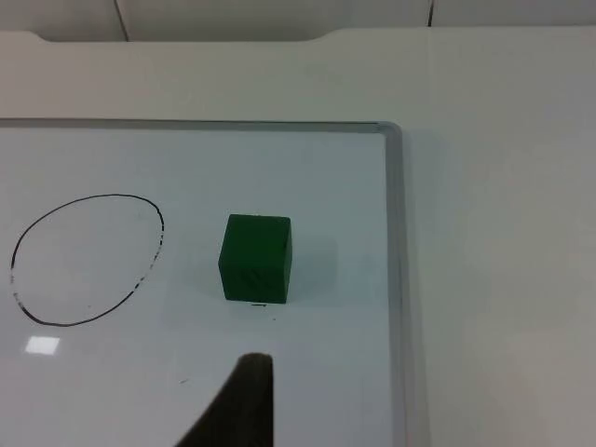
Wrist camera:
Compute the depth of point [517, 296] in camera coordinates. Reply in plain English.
The camera is separated from point [517, 296] by 44.2 cm.
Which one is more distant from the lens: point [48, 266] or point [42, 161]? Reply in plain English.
Of point [48, 266] and point [42, 161], the more remote from the camera is point [42, 161].
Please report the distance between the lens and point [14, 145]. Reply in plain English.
Point [14, 145] lies at roughly 59.1 cm from the camera.
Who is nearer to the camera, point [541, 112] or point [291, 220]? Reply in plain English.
Comparing point [541, 112] with point [291, 220], the nearer to the camera is point [291, 220].
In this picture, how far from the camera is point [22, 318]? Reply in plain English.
Relative to the camera, point [22, 318] sits at a depth of 45.1 cm.
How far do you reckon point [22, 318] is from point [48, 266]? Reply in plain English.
As the crow flies, point [22, 318] to point [48, 266] is 5.2 cm.
